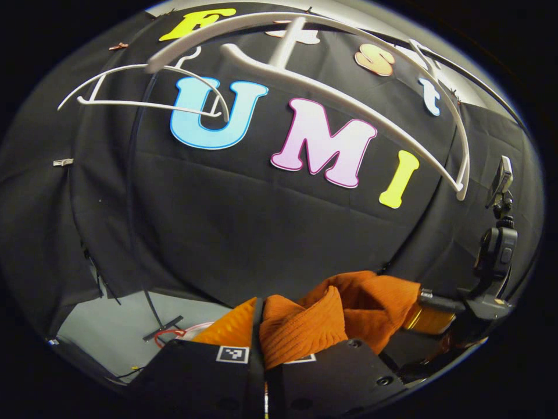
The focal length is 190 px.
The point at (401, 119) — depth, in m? About 0.563 m.
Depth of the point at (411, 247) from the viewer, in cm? About 81.2 cm.
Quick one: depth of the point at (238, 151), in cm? About 56.9 cm.
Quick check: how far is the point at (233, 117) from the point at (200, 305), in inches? About 43.1 in.
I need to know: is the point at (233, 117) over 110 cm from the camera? No.
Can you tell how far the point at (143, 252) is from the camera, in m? About 0.716 m.
